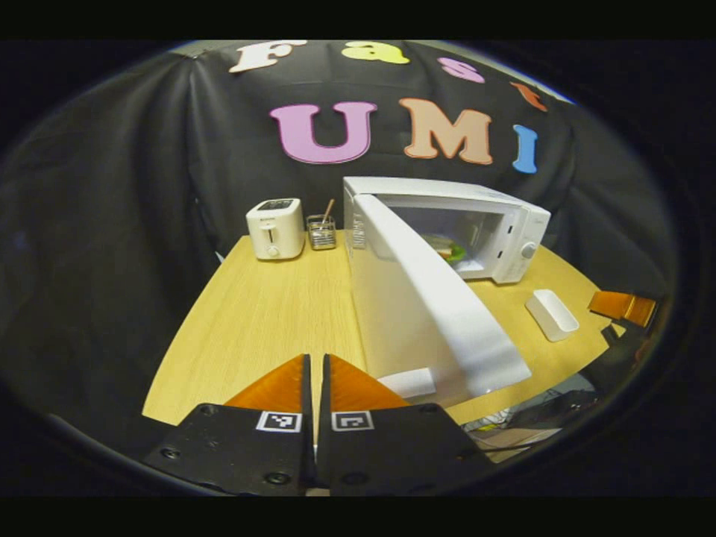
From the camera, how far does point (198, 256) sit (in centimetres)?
66.9

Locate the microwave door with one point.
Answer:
(429, 314)

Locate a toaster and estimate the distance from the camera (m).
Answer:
[275, 228], 0.533 m

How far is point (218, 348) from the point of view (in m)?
0.332

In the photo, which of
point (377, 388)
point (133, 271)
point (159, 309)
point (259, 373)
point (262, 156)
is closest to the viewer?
point (377, 388)

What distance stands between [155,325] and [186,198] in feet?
1.461

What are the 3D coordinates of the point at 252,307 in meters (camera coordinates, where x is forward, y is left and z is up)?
(0.435, 0.208, -0.090)

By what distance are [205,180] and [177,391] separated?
67.3cm

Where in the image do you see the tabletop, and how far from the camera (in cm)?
(258, 321), 40.4 cm

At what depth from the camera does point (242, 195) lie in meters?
0.670

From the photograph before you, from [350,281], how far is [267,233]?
9.40 inches

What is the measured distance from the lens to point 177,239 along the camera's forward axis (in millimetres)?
548

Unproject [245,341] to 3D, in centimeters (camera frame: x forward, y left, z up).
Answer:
(35.7, 18.8, -14.3)

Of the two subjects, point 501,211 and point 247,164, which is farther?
point 247,164

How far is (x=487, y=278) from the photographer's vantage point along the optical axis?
0.543 m

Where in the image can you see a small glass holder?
(321, 232)

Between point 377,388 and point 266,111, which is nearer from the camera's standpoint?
point 377,388

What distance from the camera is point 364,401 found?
0.291 ft

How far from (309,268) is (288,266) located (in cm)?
5.5

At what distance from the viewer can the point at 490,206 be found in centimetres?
37.8

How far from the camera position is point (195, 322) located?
0.375 m
